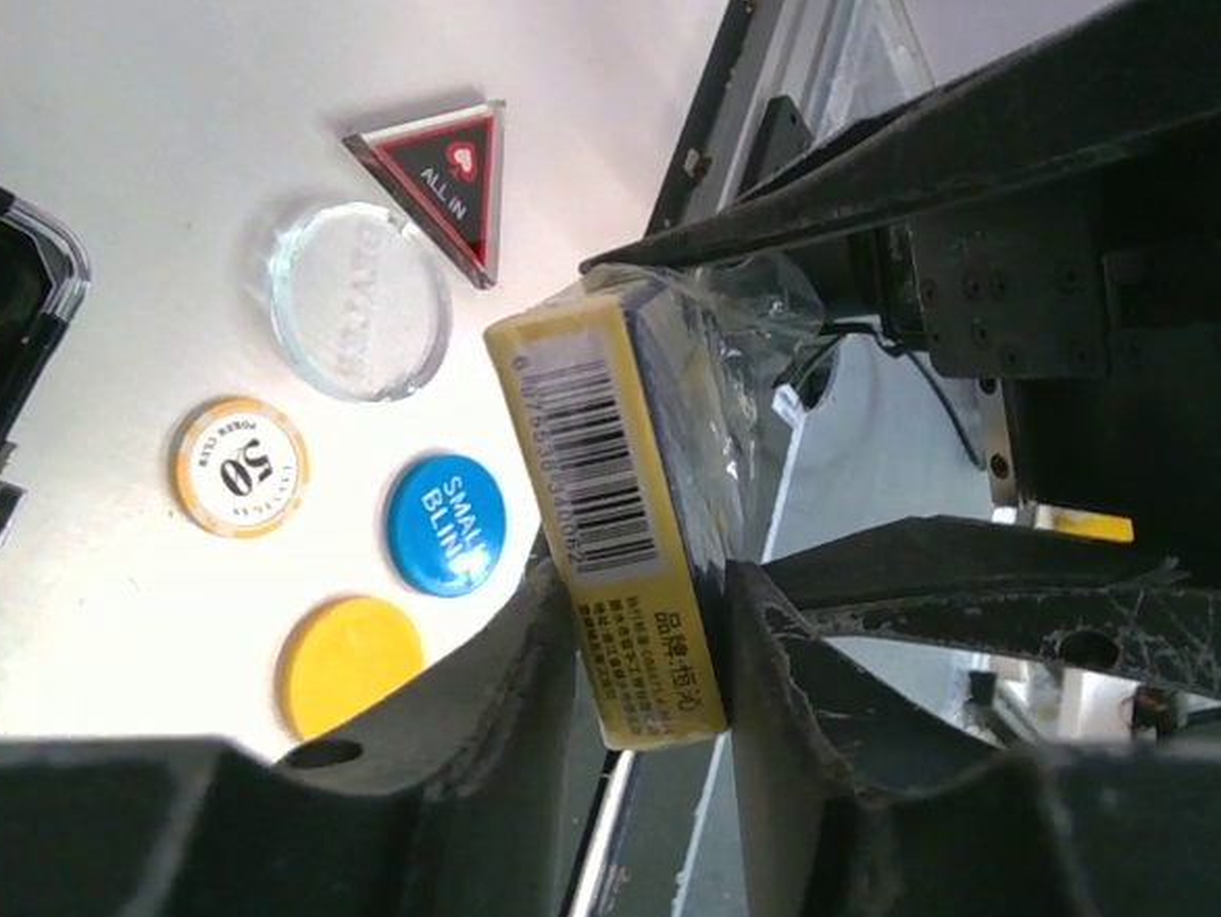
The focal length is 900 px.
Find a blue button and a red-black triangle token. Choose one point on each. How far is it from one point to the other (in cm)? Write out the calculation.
Blue button: pixel (449, 511), depth ≈ 31.3 cm
Red-black triangle token: pixel (430, 157), depth ≈ 30.4 cm
Gap in the image plane ≈ 12.1 cm
Depth gap = 31.3 - 30.4 = 0.9 cm
Distance = √(gap in the image plane² + depth gap²) = √(12.1² + 0.9²) = 12.1 cm
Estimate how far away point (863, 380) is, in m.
0.611
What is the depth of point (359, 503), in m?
0.289
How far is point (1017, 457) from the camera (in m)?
0.197
